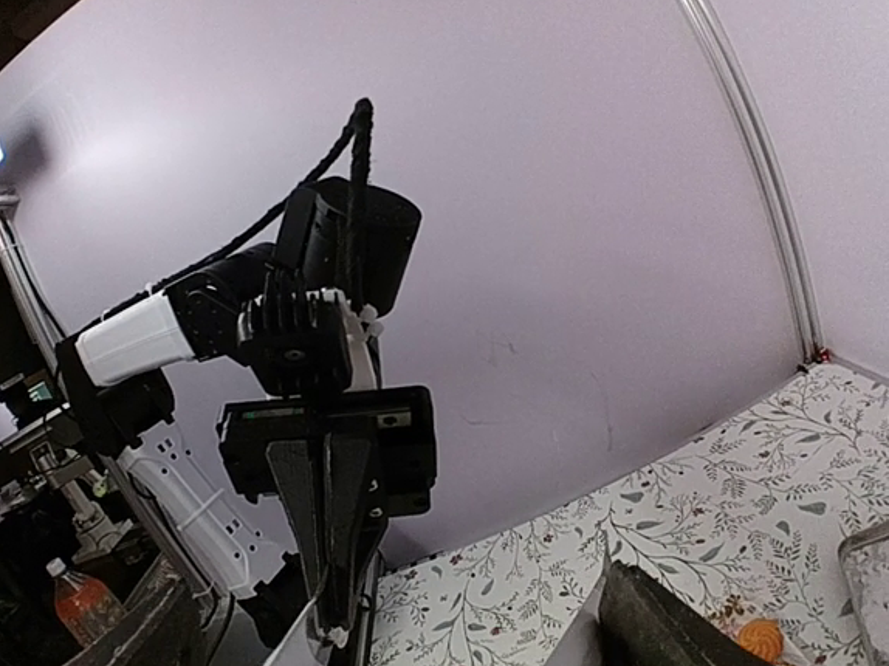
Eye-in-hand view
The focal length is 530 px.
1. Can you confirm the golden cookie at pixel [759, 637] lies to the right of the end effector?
Yes
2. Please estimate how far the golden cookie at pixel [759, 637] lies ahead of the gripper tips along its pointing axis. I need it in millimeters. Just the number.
102
